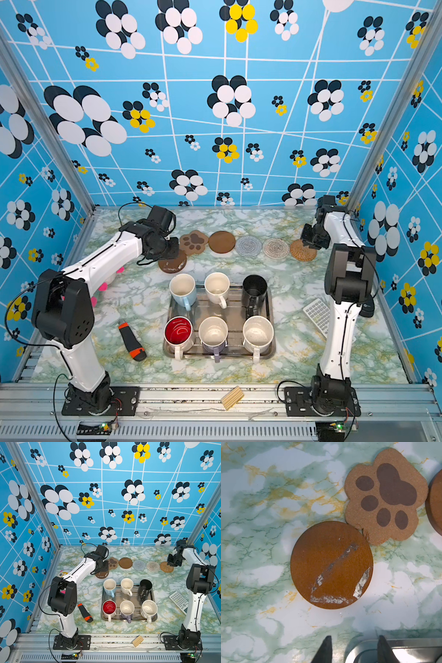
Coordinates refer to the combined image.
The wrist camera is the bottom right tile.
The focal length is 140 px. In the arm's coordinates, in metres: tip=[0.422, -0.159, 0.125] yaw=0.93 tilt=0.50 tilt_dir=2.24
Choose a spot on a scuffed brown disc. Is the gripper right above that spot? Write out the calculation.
Scuffed brown disc: at (332, 564)
Where the gripper would land: (341, 602)
Error right in the image ≈ -0.012 m
Error up in the image ≈ 0.048 m
Image right, in the arm's axes = (cos(yaw), sin(yaw)) = (cos(0.93), sin(0.93)) = (0.598, 0.802)
Image up, in the arm's axes = (-sin(yaw), cos(yaw)) = (-0.802, 0.598)
Move = error right · image right + error up · image up = -0.012 · (0.598, 0.802) + 0.048 · (-0.802, 0.598) = (-0.046, 0.019) m
New position = tip + move = (0.422, -0.159) + (-0.046, 0.019) = (0.376, -0.140) m
Length of the move = √((-0.046)² + 0.019²) = 0.050 m
Lined up (within 0.02 m)? 0.050 ≥ 0.02, so no
